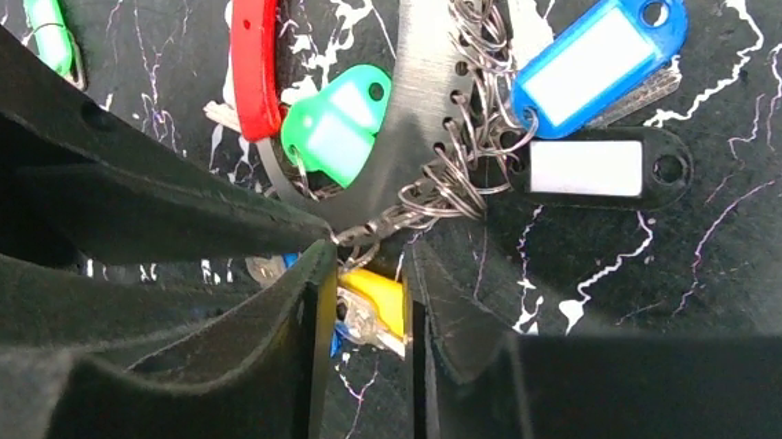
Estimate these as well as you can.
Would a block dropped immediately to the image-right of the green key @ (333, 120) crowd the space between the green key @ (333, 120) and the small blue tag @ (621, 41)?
yes
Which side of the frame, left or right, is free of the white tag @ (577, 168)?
left
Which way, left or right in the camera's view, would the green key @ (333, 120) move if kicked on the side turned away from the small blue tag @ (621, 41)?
right
